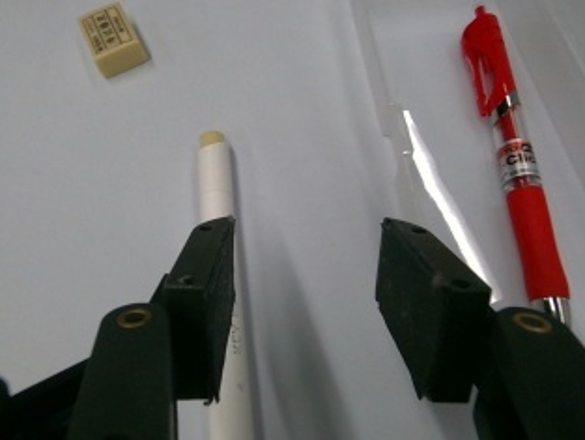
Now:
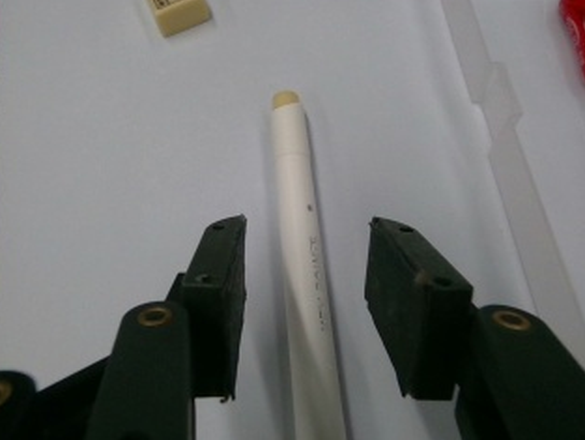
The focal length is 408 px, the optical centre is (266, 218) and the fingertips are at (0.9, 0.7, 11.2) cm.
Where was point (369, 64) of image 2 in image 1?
[291, 103]
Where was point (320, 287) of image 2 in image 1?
[235, 314]
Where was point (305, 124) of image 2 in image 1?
[230, 162]
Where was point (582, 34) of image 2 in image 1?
[476, 72]
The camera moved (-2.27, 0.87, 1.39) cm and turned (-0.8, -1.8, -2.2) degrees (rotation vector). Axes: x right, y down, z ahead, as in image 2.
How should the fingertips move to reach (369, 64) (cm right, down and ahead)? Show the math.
Same point in image 1: (291, 103)
Lens distortion: small
Corrected for the turn = (291, 103) rotated by (0.8, 1.8, 2.2) degrees = (309, 98)
Parallax in x = 309 - 369 = -60 px
Pixels from centre = 309 - 266 = 43 px
Depth = (focal length * move right - pixels from centre * move ahead) / parallax = (408 * (-2.27) - 43 * 1.39) / (-60) = (-926.16 - 59.77) / (-60) = -985.93 / (-60) = 16.4 cm
Right of the camera = (x - centre x) * depth / focal length = (369 - 266) * 16.4 / 408 = 4.1 cm
Down from the camera = (y - centre y) * depth / focal length = (64 - 218) * 16.4 / 408 = -6.2 cm
Offset = (right, down, depth) - fingertips = (4.1, -6.2, 16.4) - (0.9, 0.7, 11.2) = (3.2, -6.9, 5.2) cm
Between the fingers? no
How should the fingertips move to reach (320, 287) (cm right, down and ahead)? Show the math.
Same point in image 1: (235, 314)
Lens distortion: small
Corrected for the turn = (235, 314) rotated by (0.8, 1.8, 2.2) degrees = (244, 307)
Parallax in x = 244 - 320 = -76 px
Pixels from centre = 244 - 266 = -22 px
Depth = (focal length * move right - pixels from centre * move ahead) / parallax = (408 * (-2.27) - (-22) * 1.39) / (-76) = (-926.16 - (-30.58)) / (-76) = -895.58 / (-76) = 11.8 cm
Right of the camera = (x - centre x) * depth / focal length = (320 - 266) * 11.8 / 408 = 1.6 cm
Down from the camera = (y - centre y) * depth / focal length = (287 - 218) * 11.8 / 408 = 2.0 cm
Offset = (right, down, depth) - fingertips = (1.6, 2.0, 11.8) - (0.9, 0.7, 11.2) = (0.7, 1.3, 0.6) cm
Between the fingers? maybe
